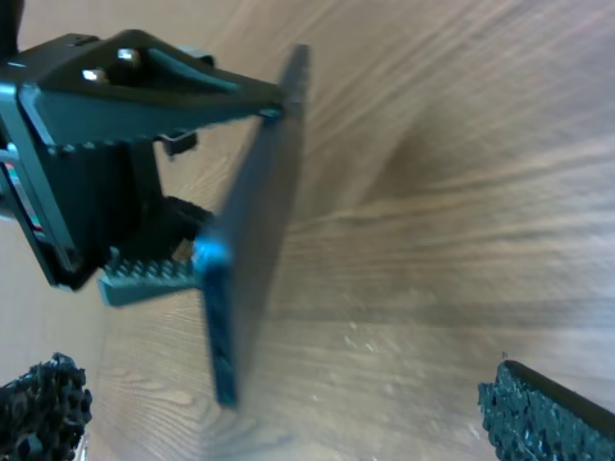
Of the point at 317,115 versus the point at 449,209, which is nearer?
the point at 449,209

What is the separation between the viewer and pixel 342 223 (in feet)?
1.024

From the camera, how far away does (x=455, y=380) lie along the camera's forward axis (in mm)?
216

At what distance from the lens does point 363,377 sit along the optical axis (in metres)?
0.265

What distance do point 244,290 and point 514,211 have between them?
0.153 metres

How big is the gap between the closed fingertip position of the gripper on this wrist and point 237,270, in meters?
0.032

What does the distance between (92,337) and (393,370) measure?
751mm

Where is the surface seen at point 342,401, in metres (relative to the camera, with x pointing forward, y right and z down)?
(0.275, 0.023, 0.113)

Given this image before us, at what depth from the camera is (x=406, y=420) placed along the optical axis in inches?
9.21

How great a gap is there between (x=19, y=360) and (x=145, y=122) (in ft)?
2.625

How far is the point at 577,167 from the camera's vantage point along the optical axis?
0.191 metres

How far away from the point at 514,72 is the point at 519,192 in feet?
0.225

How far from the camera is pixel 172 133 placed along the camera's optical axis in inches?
5.48

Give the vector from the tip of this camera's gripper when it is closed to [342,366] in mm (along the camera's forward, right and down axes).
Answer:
(186, 27, 58)

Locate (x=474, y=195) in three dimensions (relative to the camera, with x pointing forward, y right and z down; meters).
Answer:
(0.230, 0.091, -0.019)

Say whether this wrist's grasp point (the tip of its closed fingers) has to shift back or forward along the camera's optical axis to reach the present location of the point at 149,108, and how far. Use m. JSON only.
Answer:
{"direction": "forward", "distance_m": 0.037}

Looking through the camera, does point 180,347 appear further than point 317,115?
Yes

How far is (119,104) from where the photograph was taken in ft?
0.425

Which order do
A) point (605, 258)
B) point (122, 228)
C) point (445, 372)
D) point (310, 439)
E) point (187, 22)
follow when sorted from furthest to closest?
point (187, 22) → point (310, 439) → point (445, 372) → point (122, 228) → point (605, 258)

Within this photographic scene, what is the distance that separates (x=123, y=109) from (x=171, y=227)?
0.295 ft

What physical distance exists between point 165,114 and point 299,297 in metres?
0.226

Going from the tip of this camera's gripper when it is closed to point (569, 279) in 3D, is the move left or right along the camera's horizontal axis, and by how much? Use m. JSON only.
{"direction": "right", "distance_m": 0.118}

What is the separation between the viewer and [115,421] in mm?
659

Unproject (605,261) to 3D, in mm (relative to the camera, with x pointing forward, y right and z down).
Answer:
(175, 124, 13)

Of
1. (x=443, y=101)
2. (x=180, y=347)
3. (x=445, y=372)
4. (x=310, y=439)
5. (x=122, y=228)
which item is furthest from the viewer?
(x=180, y=347)

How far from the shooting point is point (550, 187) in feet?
0.651

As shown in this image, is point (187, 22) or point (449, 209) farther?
point (187, 22)
